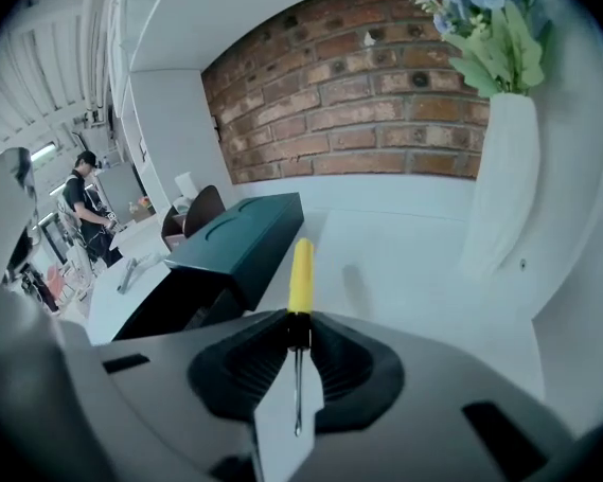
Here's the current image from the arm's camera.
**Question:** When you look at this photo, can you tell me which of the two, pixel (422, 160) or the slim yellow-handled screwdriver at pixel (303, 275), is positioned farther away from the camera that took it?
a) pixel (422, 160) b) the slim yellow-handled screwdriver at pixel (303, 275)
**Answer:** a

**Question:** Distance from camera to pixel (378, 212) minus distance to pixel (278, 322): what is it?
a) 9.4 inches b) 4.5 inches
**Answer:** a

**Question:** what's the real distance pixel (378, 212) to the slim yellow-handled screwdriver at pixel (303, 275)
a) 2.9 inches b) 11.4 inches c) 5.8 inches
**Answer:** b

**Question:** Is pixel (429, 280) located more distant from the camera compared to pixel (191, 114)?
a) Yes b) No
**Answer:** b

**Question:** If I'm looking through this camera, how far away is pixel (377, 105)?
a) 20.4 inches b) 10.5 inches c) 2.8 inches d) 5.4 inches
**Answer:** b

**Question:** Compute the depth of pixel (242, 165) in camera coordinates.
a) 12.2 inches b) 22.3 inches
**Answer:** b

